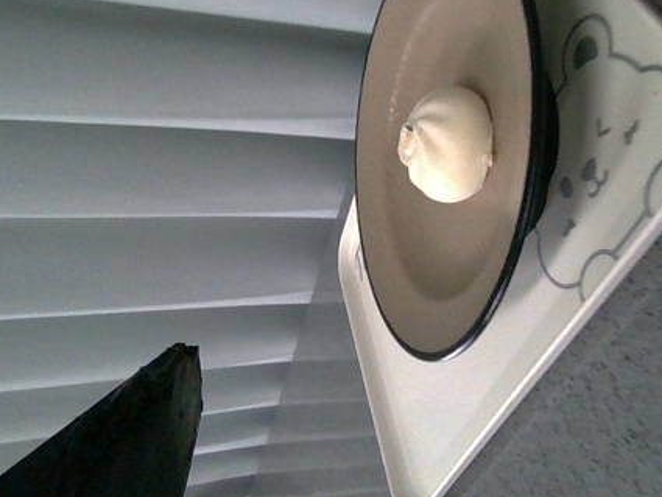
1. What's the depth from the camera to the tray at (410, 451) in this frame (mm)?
456
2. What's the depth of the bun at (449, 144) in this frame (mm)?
298
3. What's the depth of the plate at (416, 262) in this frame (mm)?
371
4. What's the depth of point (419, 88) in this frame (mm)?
366
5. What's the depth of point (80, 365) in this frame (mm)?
782
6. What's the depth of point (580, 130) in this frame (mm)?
261
